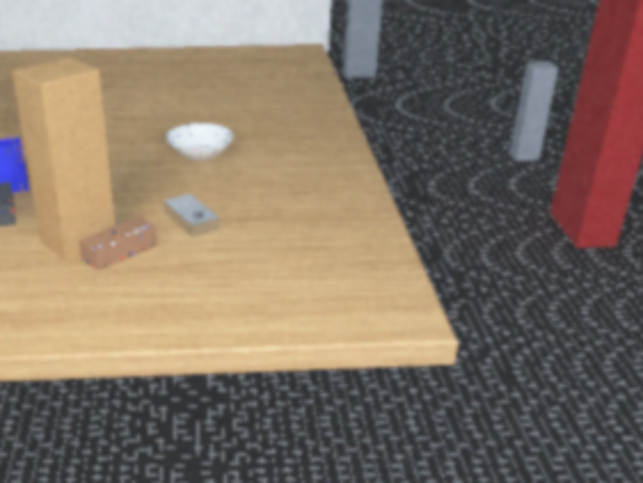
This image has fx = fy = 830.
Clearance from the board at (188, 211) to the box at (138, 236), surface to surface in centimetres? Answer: 4.5
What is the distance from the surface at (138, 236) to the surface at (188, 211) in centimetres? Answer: 9.1
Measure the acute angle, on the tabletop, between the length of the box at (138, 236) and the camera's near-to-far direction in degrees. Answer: 42
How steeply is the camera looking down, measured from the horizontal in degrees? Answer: 29
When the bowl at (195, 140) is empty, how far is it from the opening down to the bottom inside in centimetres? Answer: 2.4
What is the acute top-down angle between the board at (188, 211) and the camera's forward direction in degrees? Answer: 37
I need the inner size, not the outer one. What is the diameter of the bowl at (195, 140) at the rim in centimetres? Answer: 9.1
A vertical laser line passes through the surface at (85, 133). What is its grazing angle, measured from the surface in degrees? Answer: 0
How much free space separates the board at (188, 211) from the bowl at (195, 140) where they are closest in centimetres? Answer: 11.8
